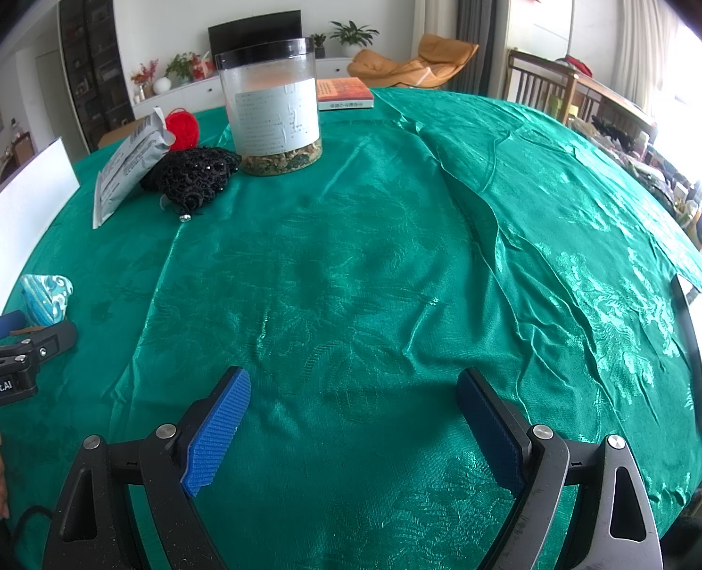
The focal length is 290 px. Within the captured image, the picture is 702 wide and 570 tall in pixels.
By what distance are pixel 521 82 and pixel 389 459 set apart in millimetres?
2486

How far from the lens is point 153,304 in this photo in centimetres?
14.6

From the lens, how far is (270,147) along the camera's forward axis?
217 millimetres

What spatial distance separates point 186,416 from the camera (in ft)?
0.243

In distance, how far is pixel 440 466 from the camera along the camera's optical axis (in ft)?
0.304

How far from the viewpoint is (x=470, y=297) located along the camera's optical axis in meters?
0.145

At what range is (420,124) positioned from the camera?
0.330 m

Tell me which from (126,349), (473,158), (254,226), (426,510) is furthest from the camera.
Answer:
(473,158)

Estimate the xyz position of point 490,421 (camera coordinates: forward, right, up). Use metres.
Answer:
(0.078, 0.044, -0.043)

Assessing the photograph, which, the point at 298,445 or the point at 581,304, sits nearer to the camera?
the point at 298,445

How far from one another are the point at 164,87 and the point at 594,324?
3.289 metres

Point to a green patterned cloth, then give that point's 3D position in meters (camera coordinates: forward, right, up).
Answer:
[401, 244], at (0.174, 0.030, 0.024)

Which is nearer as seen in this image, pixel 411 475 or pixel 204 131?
pixel 411 475

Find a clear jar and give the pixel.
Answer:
(273, 108)

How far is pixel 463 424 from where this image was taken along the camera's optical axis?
0.338 ft

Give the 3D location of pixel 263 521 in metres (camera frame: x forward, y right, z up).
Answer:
(0.078, -0.032, -0.087)

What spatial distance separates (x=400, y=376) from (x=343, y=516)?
63mm

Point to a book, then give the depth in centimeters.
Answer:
(344, 93), 36.9 centimeters

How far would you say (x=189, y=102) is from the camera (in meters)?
2.058

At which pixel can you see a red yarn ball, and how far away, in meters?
(182,128), 0.271 meters

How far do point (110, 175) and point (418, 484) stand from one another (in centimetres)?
36.1
